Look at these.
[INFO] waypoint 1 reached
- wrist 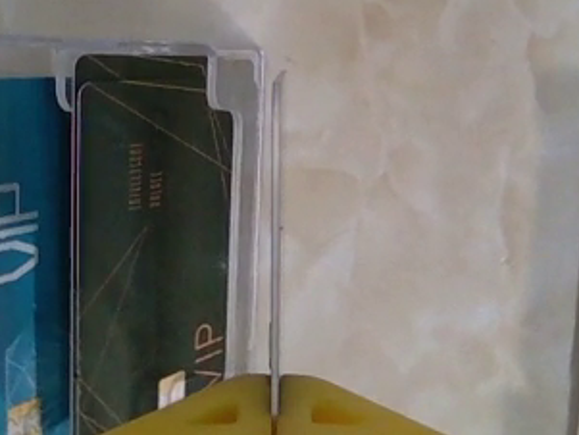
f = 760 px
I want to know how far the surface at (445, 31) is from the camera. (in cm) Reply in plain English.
I'd say 18.2 centimetres.
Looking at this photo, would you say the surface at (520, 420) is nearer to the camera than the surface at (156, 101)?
nope
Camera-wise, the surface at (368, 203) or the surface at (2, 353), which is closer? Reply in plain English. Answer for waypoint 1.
That's the surface at (2, 353).
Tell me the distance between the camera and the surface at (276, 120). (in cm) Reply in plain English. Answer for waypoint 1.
Depth: 19.2 centimetres.
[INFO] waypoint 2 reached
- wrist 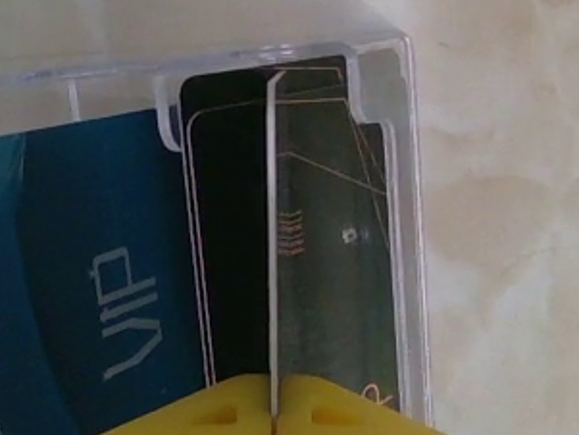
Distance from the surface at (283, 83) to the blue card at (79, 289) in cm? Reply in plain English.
Around 4.5 centimetres, point to point.
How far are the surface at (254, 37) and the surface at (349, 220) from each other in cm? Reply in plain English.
Best guess: 4.9 centimetres.
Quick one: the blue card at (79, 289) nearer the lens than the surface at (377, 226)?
yep
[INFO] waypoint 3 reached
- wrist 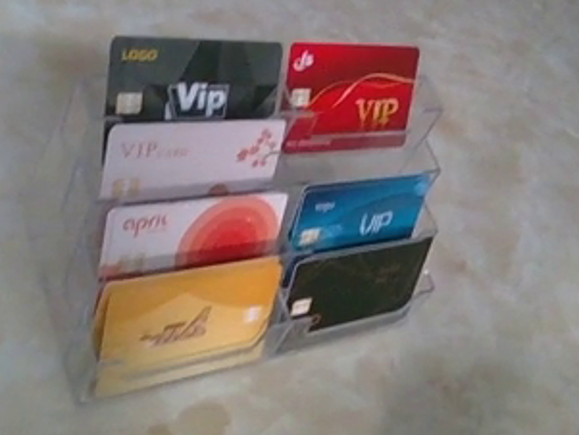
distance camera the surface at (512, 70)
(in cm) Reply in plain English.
Somewhere near 66.9 centimetres.
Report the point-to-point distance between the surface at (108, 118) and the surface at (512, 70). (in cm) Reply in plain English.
roughly 46.5 centimetres
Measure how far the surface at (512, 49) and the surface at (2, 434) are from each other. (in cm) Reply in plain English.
Close to 55.5 centimetres.
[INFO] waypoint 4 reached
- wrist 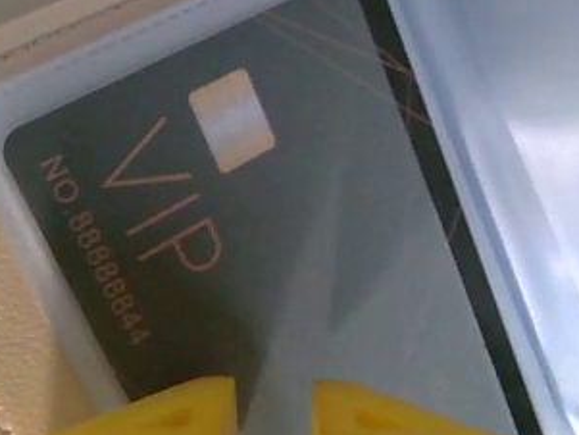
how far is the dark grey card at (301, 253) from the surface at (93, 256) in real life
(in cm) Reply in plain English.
2.8 centimetres
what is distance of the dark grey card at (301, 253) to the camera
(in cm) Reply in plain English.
10.3 centimetres or so.
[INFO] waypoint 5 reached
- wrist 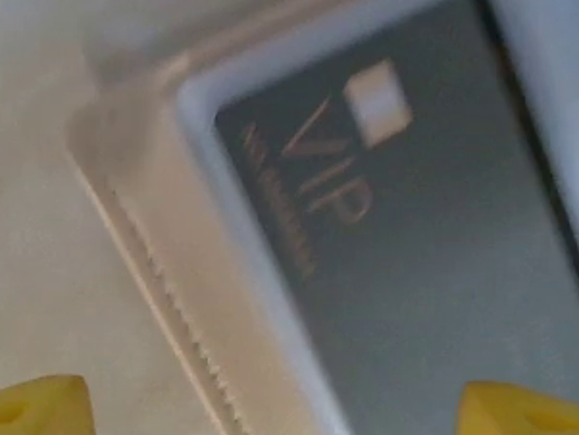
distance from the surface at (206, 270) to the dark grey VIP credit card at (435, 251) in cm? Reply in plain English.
approx 3.9 centimetres
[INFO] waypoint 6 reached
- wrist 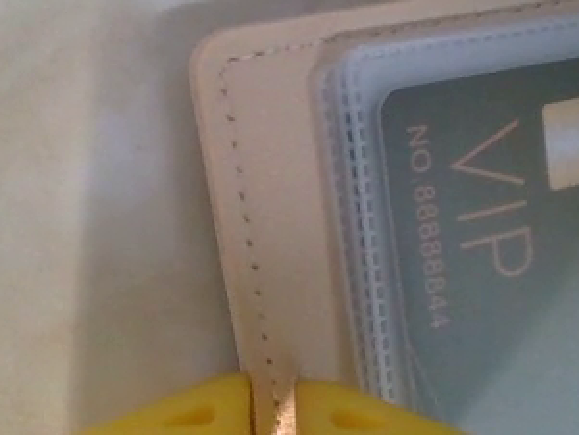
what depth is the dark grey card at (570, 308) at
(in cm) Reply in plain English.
10.3 centimetres or so.
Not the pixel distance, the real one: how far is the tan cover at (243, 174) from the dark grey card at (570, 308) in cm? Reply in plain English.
Around 4.7 centimetres.
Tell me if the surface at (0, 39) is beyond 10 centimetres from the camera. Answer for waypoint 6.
nope
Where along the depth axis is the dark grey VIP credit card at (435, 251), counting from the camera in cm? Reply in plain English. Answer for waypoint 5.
13.0 centimetres or so.
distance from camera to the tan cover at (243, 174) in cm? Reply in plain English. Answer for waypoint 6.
It's 9.1 centimetres away.
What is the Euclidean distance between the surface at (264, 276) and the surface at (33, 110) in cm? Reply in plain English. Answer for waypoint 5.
4.4 centimetres or so.
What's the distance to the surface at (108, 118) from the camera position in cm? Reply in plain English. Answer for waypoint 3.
About 30.2 centimetres.
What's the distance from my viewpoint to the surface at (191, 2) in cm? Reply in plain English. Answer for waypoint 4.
Somewhere near 9.8 centimetres.
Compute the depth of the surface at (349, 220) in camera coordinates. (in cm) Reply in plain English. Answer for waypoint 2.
About 13.6 centimetres.
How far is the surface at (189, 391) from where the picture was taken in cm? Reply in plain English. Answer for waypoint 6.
About 8.8 centimetres from the camera.
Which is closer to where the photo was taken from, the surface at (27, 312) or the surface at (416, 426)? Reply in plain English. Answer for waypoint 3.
I'd say the surface at (27, 312).
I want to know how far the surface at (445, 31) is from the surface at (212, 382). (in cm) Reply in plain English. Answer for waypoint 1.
10.5 centimetres or so.
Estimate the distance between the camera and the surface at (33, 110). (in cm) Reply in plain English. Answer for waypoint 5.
Its depth is about 11.2 centimetres.
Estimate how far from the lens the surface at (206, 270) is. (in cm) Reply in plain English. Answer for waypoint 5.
Roughly 12.4 centimetres.
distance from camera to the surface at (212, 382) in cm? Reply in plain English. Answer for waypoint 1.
That's 19.7 centimetres.
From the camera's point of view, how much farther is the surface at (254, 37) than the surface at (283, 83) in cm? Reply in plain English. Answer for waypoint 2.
Approximately 3.9 centimetres.
